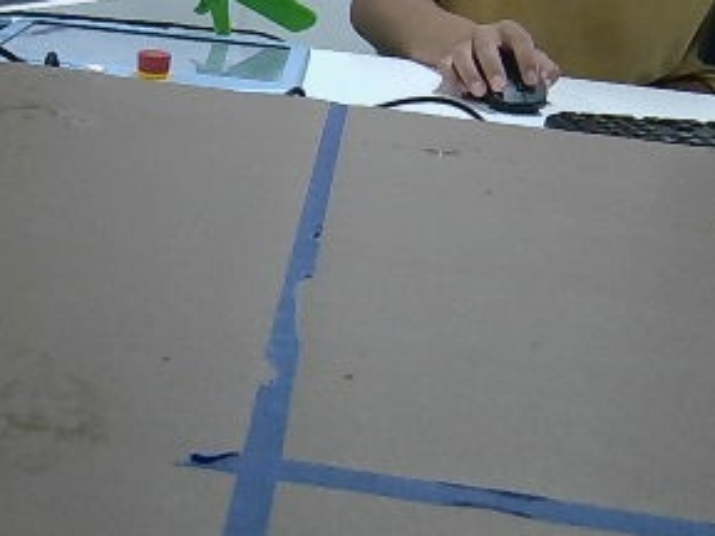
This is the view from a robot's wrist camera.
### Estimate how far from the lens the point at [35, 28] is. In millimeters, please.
I'd estimate 1106 mm.

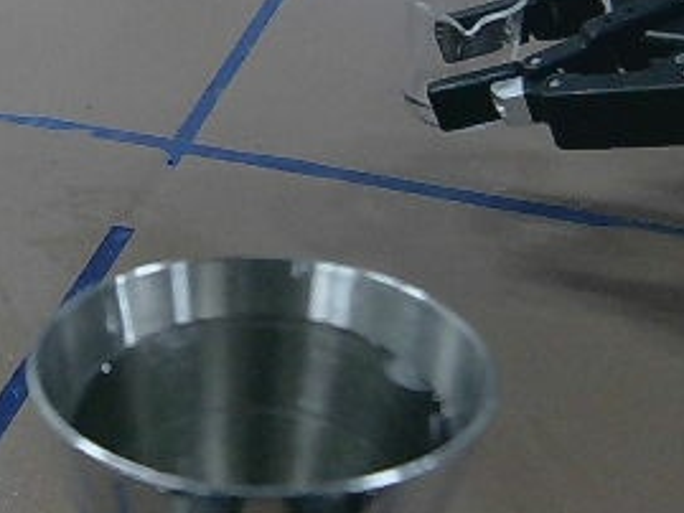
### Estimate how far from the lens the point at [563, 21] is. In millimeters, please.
I'd estimate 506 mm.

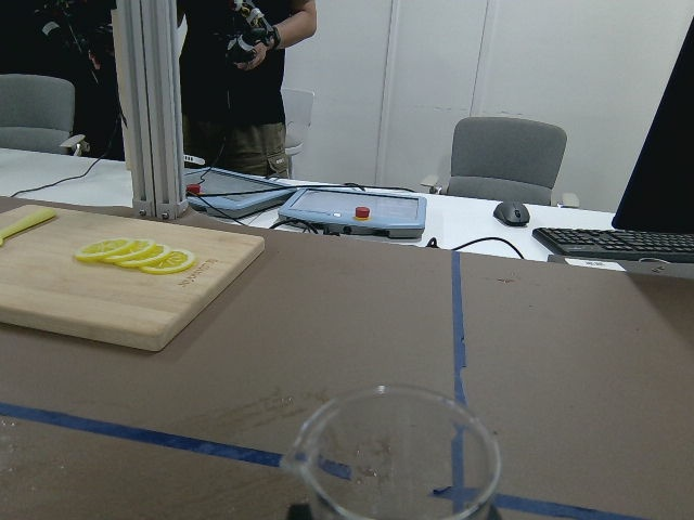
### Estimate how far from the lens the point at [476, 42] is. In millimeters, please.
I'd estimate 2266 mm.

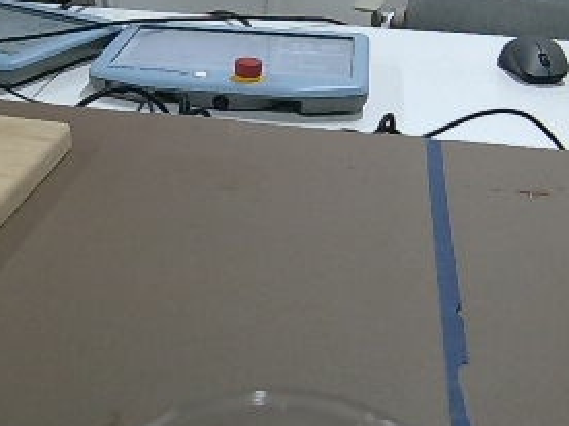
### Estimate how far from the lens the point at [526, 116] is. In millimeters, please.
I'd estimate 1010 mm.

